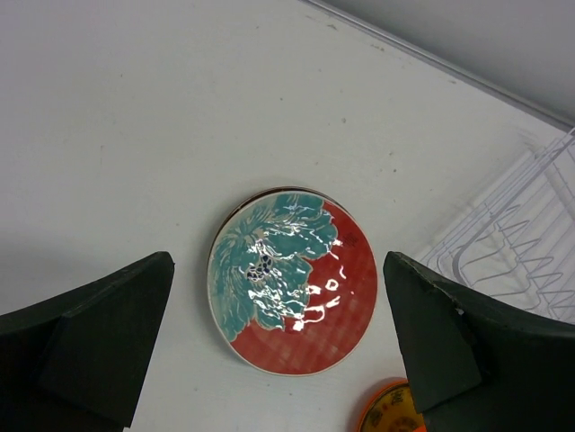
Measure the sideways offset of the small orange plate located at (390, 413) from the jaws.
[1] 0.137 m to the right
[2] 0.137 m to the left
[1] 0.137 m to the right
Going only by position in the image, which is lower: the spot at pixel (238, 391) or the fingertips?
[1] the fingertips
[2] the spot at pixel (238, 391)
[2] the spot at pixel (238, 391)
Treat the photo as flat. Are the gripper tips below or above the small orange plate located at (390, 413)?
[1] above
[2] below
[1] above
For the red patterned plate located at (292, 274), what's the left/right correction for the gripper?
0.009 m to the right
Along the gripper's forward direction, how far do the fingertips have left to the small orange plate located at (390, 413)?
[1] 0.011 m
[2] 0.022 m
[1] 0.011 m
